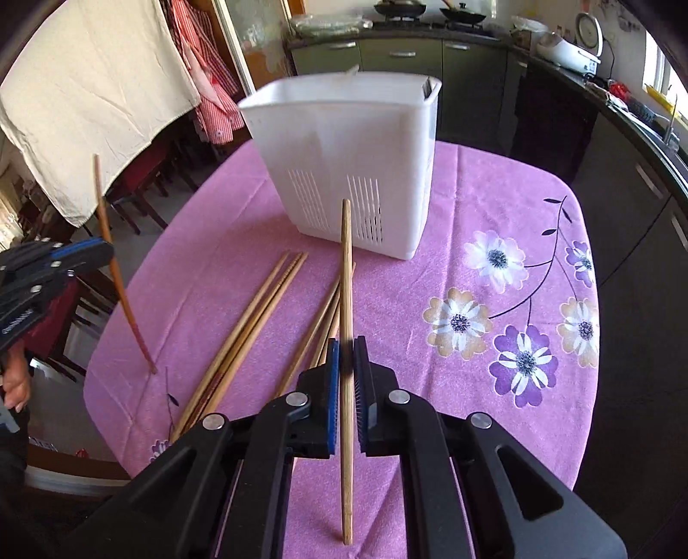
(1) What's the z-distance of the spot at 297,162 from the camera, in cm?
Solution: 18.8 cm
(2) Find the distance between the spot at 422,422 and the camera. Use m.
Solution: 0.066 m
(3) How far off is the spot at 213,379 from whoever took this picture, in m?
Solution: 0.214 m
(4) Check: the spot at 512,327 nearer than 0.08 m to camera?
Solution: No
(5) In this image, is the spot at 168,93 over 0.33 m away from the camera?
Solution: Yes
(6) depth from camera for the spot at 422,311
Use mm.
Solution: 220 mm
